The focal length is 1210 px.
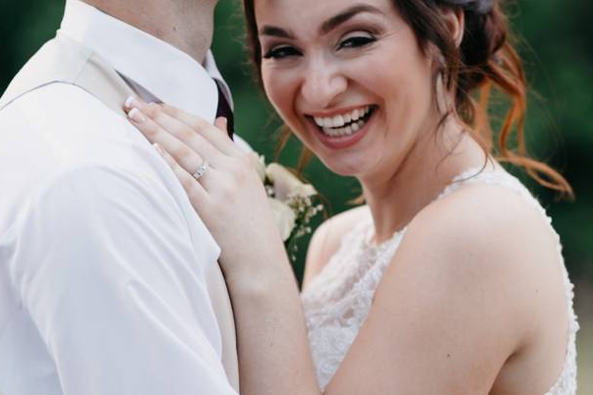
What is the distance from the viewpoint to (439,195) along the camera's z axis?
10.6ft

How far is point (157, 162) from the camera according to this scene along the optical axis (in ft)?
7.58

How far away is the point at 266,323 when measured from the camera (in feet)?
8.18

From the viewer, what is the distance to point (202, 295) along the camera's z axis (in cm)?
223

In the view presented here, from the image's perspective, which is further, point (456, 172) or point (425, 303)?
point (456, 172)

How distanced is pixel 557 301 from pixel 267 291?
2.71 ft

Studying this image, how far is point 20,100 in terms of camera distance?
2340mm

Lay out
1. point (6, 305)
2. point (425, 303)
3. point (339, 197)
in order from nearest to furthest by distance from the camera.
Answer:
point (6, 305) < point (425, 303) < point (339, 197)

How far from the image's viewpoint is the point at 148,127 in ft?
7.97

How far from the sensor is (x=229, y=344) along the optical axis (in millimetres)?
2420

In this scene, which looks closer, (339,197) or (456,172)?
(456,172)

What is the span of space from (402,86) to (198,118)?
0.69 m

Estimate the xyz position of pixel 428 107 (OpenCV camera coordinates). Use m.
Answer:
(0.35, -0.24, 3.23)

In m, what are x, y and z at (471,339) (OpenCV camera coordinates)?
(0.39, 0.32, 2.72)

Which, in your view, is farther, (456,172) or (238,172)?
(456,172)

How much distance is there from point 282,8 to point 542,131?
529 inches

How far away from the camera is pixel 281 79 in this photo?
3132mm

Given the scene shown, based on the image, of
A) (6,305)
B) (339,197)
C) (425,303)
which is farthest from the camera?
(339,197)

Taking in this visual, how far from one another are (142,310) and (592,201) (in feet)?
57.1

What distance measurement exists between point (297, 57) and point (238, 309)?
89 centimetres

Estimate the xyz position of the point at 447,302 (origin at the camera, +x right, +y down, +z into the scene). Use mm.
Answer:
(336, 233, 2721)

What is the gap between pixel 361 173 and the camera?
10.6 feet

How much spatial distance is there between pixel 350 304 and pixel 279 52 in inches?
27.5
